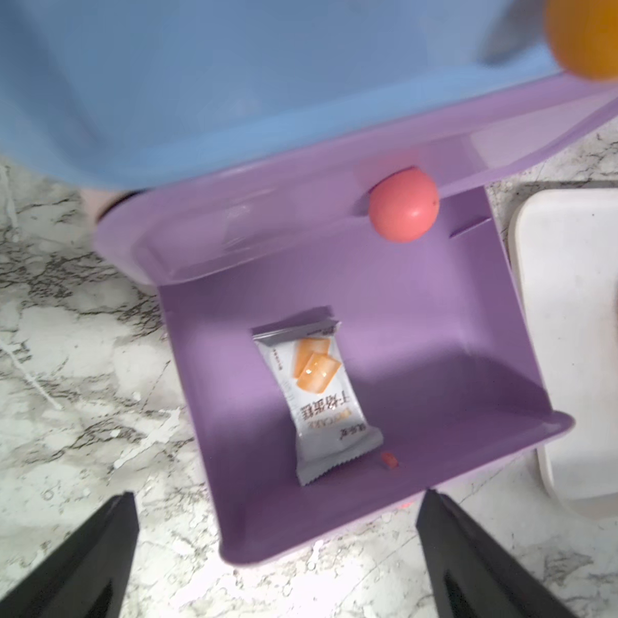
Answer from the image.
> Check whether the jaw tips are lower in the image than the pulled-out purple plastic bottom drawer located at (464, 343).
yes
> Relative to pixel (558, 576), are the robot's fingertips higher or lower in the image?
higher
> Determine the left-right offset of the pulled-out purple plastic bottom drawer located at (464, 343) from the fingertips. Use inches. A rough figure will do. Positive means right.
5
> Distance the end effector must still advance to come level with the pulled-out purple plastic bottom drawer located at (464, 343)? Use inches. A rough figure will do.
6
